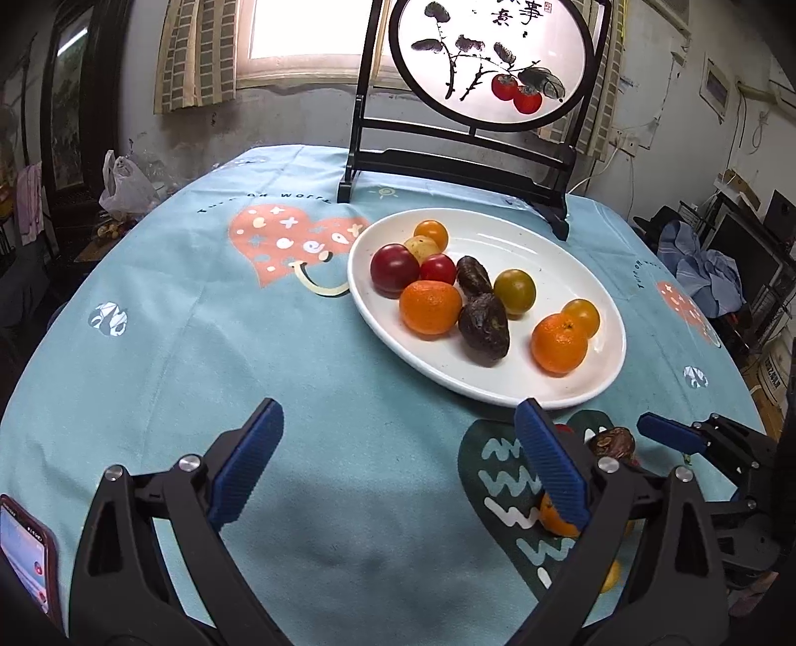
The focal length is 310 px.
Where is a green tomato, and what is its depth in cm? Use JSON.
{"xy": [515, 291], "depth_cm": 23.8}
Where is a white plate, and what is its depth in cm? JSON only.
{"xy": [570, 262], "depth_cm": 30.4}
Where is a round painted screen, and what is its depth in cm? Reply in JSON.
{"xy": [490, 64], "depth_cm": 31.3}
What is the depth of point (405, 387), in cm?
19.4
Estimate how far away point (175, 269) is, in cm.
22.8
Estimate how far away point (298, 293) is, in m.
0.24
